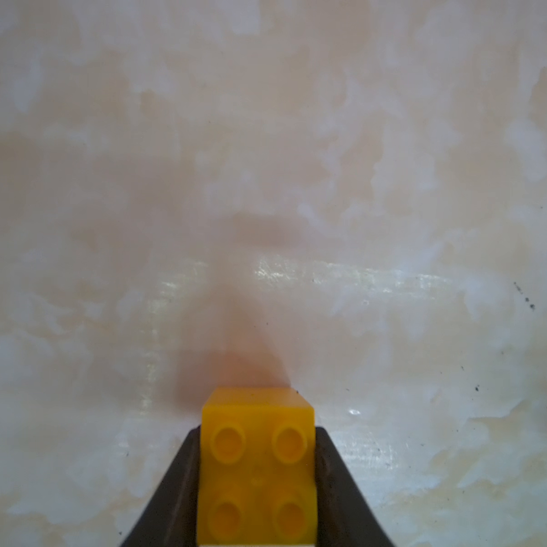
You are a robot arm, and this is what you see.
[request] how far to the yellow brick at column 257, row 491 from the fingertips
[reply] ~1.7 cm
